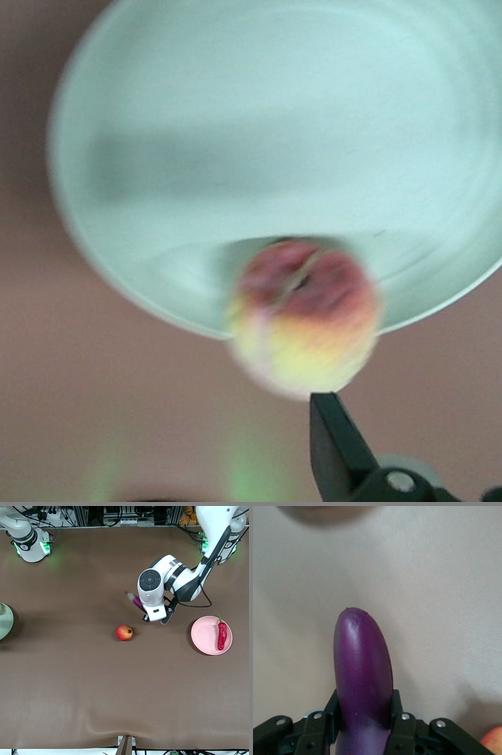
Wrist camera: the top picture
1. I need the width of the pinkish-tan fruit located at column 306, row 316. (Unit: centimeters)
7.0cm
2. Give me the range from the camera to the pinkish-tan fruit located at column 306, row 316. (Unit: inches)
9.6in
